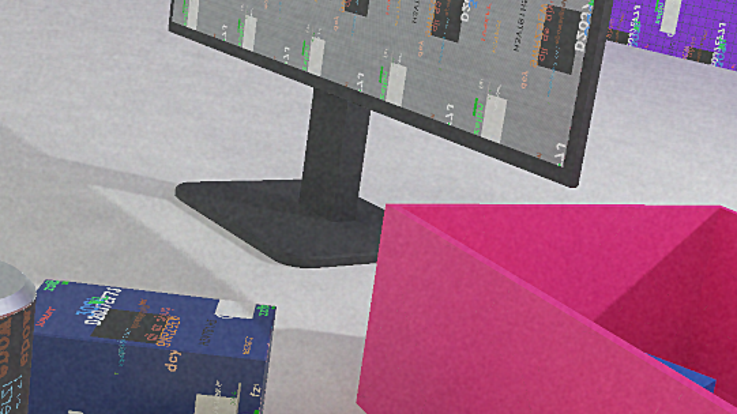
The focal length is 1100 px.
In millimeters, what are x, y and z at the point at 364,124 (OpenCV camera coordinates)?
(-3, -71, 952)

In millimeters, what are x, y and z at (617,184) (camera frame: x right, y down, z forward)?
(309, -28, 1345)

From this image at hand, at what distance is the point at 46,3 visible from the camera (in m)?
2.271

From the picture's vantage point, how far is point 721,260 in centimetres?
72.1

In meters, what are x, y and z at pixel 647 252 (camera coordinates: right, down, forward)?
(0.181, 0.030, 0.702)

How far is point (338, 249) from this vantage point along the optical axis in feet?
2.906

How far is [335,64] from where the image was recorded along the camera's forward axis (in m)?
0.931

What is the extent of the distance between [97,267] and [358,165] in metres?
0.257

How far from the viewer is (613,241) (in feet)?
2.248

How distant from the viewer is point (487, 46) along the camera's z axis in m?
0.775

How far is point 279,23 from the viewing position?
1.001 meters

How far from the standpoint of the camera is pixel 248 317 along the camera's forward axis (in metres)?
0.557

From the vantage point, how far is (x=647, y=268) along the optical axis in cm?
70.6
